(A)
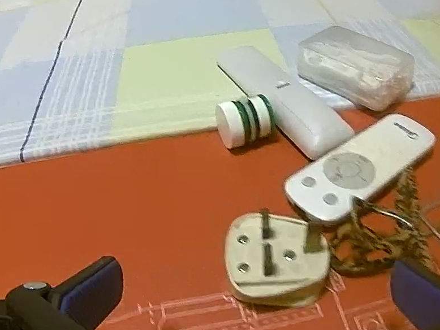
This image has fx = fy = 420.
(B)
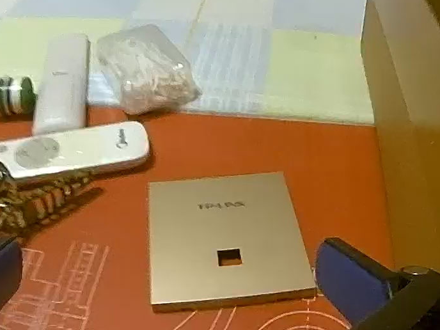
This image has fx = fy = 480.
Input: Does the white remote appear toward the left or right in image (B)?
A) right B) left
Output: B) left
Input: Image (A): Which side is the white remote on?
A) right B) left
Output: A) right
